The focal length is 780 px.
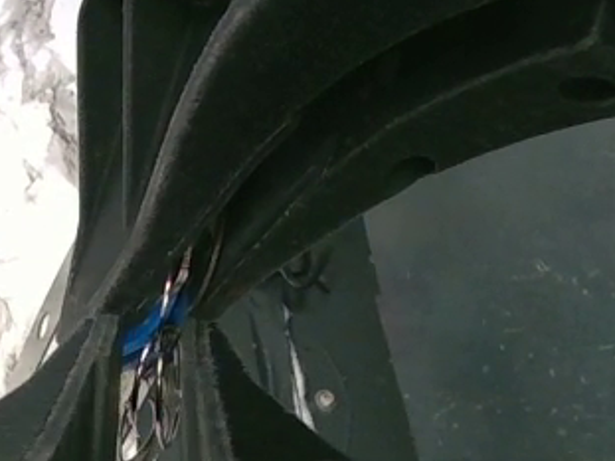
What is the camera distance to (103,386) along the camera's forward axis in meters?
0.110

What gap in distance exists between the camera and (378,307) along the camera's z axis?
0.492 m

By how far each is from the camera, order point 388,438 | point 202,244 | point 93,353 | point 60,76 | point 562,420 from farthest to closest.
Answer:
1. point 60,76
2. point 562,420
3. point 388,438
4. point 202,244
5. point 93,353

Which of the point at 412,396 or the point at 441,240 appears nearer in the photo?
the point at 412,396

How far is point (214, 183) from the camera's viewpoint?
0.127 m

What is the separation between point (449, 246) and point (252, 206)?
1.347 ft

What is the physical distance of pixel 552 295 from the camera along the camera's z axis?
53.9 centimetres

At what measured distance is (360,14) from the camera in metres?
0.097

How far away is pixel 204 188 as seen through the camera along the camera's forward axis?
128 millimetres

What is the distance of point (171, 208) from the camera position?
130 millimetres

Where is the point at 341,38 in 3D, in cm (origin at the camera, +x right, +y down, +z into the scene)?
(0.4, -2.5, 10.2)

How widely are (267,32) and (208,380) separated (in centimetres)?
4.8

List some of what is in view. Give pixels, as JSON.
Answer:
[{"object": "thin pale grey metal keyring", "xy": [137, 428]}]

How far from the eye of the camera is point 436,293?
1.679 feet

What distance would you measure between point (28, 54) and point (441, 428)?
14.80 inches

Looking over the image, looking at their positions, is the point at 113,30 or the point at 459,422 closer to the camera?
the point at 113,30

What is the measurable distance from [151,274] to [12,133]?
0.396m

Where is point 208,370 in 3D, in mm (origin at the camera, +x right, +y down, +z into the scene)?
(-14, 20, 111)
